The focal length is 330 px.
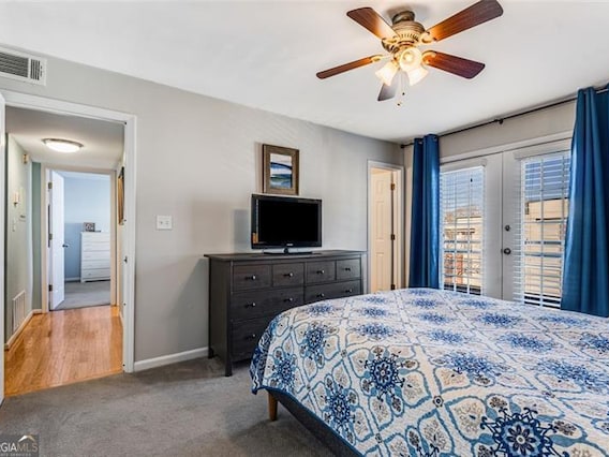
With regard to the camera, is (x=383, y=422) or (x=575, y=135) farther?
(x=575, y=135)

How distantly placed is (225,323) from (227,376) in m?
0.41

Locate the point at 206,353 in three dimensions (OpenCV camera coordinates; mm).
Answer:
(-902, 1155, 3127)

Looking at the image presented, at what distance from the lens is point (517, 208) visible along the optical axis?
3.42 m

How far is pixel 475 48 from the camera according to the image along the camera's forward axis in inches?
89.5

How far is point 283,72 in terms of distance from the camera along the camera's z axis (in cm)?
266

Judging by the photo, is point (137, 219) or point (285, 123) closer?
point (137, 219)

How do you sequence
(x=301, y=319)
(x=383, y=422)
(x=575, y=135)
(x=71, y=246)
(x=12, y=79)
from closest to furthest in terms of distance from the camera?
(x=383, y=422)
(x=301, y=319)
(x=12, y=79)
(x=575, y=135)
(x=71, y=246)

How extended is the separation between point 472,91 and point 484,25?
1.05 metres

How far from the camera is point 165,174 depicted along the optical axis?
9.71ft

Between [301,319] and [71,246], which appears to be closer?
[301,319]

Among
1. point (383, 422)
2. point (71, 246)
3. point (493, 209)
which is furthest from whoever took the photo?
point (71, 246)

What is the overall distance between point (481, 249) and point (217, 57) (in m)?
3.31

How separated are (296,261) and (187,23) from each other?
1954mm

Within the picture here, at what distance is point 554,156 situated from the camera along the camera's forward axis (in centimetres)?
314

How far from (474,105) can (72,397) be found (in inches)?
164

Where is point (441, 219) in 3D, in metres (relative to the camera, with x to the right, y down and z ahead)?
(1.74, -0.12, 4.19)

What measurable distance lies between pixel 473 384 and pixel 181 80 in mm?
2957

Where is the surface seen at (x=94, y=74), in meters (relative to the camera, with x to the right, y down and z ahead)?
(-1.63, -1.20, 2.67)

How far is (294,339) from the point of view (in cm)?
172

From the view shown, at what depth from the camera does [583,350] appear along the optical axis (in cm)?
128

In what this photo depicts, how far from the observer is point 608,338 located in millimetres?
1408

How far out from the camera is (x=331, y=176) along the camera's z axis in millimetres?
4050
